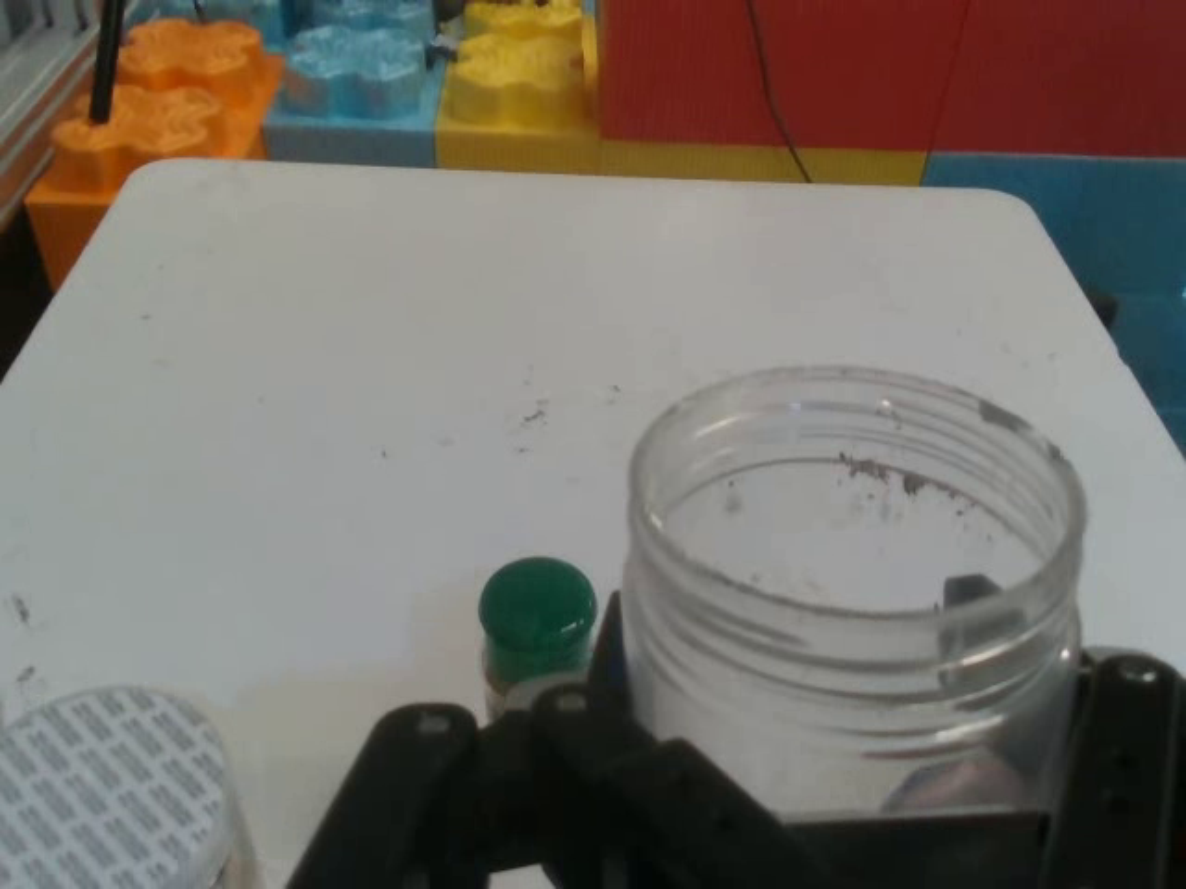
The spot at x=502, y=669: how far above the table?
around 8.3 centimetres
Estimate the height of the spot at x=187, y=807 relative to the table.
around 11.6 centimetres
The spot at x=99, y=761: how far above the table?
around 11.6 centimetres
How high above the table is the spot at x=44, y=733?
around 11.5 centimetres
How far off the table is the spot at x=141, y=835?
around 11.6 centimetres
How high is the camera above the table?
around 36.0 centimetres
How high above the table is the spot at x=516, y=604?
around 9.8 centimetres
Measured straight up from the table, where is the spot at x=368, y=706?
around 0.0 centimetres
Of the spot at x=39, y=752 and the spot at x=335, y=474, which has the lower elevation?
the spot at x=335, y=474
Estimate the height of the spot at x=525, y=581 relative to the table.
around 9.8 centimetres
